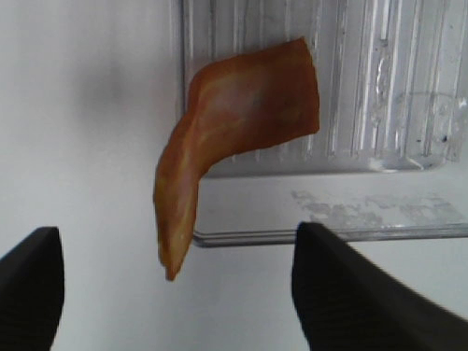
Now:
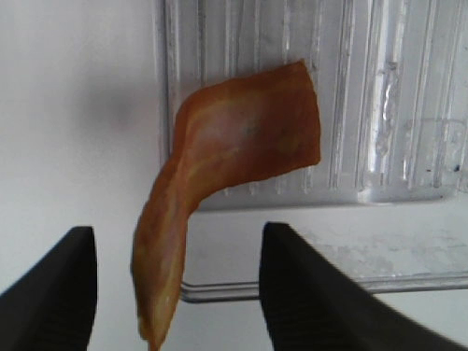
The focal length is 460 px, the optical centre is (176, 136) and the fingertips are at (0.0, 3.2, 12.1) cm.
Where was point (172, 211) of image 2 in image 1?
[187, 160]
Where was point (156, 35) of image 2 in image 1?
[172, 16]
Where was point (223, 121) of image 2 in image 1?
[231, 93]
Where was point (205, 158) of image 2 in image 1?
[214, 126]
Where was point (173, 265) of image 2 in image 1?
[187, 208]
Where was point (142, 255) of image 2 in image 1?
[163, 184]
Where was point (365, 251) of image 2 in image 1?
[358, 208]
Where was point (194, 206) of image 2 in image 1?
[205, 169]
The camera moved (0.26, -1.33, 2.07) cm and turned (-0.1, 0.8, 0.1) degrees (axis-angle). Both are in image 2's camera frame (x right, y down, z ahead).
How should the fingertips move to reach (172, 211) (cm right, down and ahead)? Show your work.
Match in image 1: (187, 160)
Lens distortion: small
Without the rotation = (187, 160) rotated by (0.1, -0.8, -0.1) degrees = (181, 159)
Parallax in y = 159 - 211 = -52 px
Pixels from centre = 159 - 136 = 23 px
Depth = (focal length × move down - pixels from centre × move ahead) / parallax = (460 × (-1.33) - 23 × 2.07) / (-52) = (-611.8 - 47.61) / (-52) = -659.41 / (-52) = 12.7 cm
Right of the camera = (x - centre x) × depth / focal length = (172 - 176) × 12.7 / 460 = -0.1 cm
Down from the camera = (y - centre y) × depth / focal length = (211 - 136) × 12.7 / 460 = 2.1 cm
Offset = (right, down, depth) - fingertips = (-0.1, 2.1, 12.7) - (0.0, 3.2, 12.1) = (-0.1, -1.1, 0.6) cm
Between the fingers? maybe
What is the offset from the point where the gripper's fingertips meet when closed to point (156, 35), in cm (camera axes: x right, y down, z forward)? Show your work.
Match in image 1: (172, 16)
Lens distortion: small
Without the rotation = (172, 16) rotated by (0.1, -0.8, -0.1) degrees = (165, 15)
Parallax in y = 15 - 35 = -20 px
Pixels from centre = 15 - 136 = -121 px
Depth = (focal length × move down - pixels from centre × move ahead) / parallax = (460 × (-1.33) - (-121) × 2.07) / (-20) = (-611.8 - (-250.47)) / (-20) = -361.33 / (-20) = 18.1 cm
Right of the camera = (x - centre x) × depth / focal length = (156 - 176) × 18.1 / 460 = -0.8 cm
Down from the camera = (y - centre y) × depth / focal length = (35 - 136) × 18.1 / 460 = -4.0 cm
Offset = (right, down, depth) - fingertips = (-0.8, -4.0, 18.1) - (0.0, 3.2, 12.1) = (-0.8, -7.2, 6.0) cm
Between the fingers? no
